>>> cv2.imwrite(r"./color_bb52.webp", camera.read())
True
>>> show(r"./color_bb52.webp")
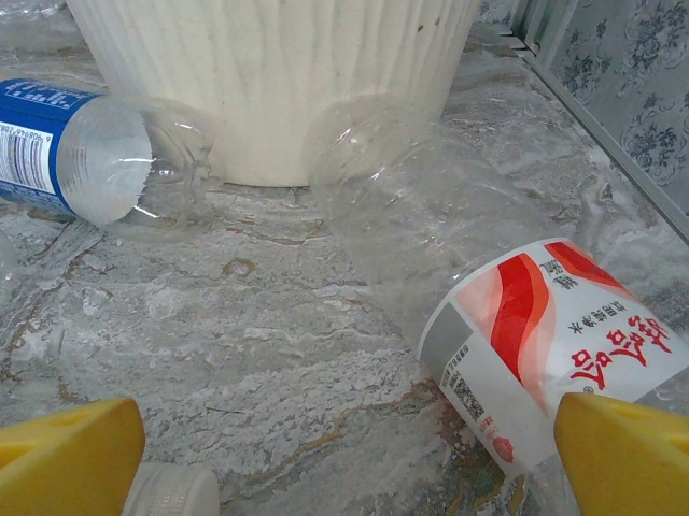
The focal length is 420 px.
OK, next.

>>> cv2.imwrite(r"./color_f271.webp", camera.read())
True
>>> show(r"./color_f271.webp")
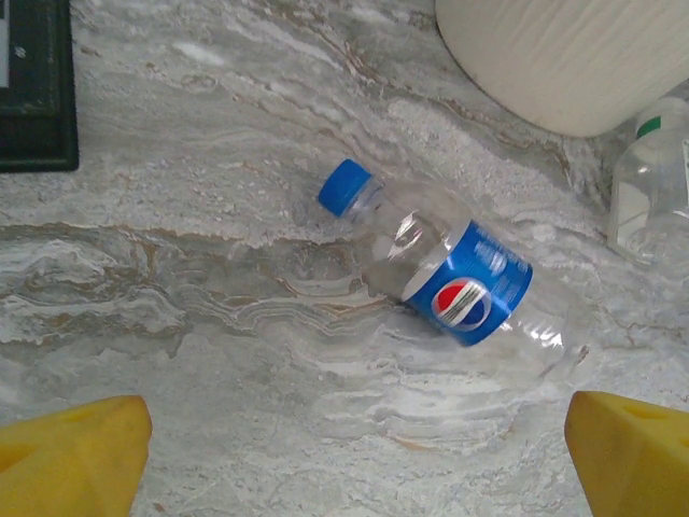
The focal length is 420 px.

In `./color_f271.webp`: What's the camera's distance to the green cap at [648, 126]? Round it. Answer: Roughly 14 in.
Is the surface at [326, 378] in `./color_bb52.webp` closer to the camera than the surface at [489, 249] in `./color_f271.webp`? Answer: Yes.
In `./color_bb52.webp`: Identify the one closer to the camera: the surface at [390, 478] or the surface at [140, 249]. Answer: The surface at [390, 478].
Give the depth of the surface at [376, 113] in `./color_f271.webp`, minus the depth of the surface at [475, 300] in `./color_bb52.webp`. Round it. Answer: 7 in.
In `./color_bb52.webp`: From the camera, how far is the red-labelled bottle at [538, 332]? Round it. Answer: Roughly 4 in.
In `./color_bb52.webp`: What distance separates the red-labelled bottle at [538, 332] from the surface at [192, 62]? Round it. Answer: Roughly 6 in.
